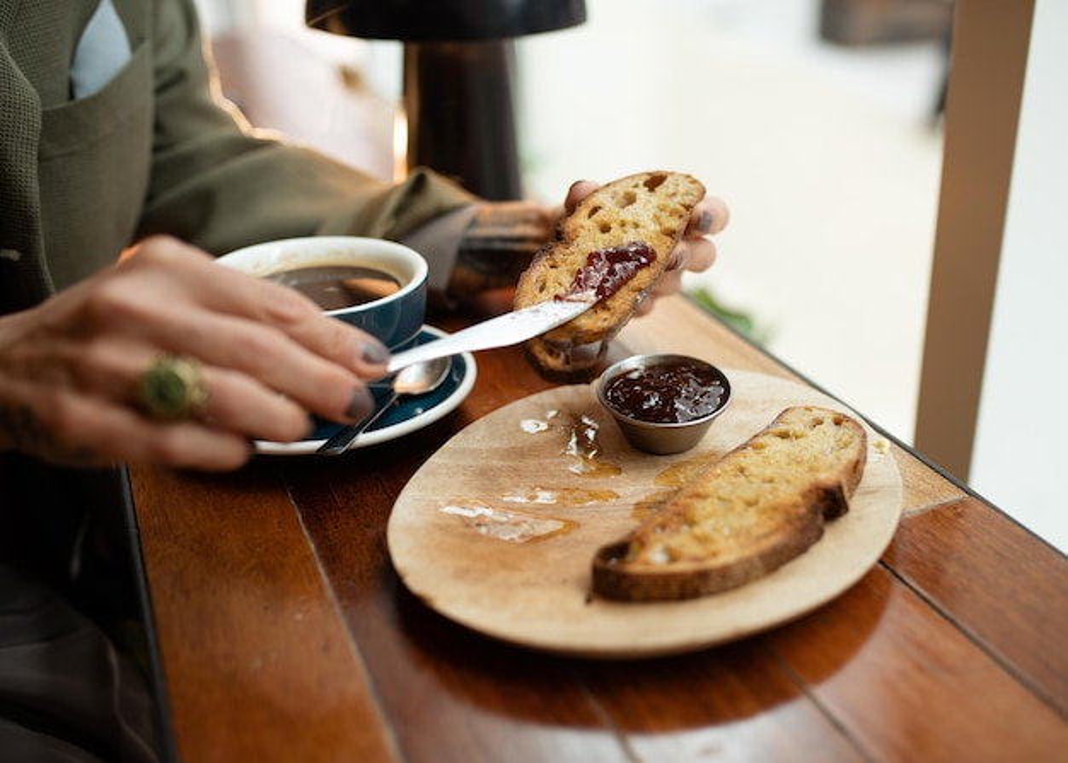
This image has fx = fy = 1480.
Work out how far the toasted bread slice at pixel 741,512 is from the camera's viewpoint. (Unit: mm)
625 mm
How far away does the small metal bowl sit from the point where this was shot (mm)?
696 mm
Tell me which of the blue ceramic coffee cup at pixel 348,280 and the butter knife is more distant from the lens.
the blue ceramic coffee cup
Work out how far the small metal bowl at pixel 664,400 is from the toasted bread slice at pixel 741,512. (Unit: mm)
89 mm
Identify the one closer to the camera: the white saucer or the surface at 418,135.
the white saucer
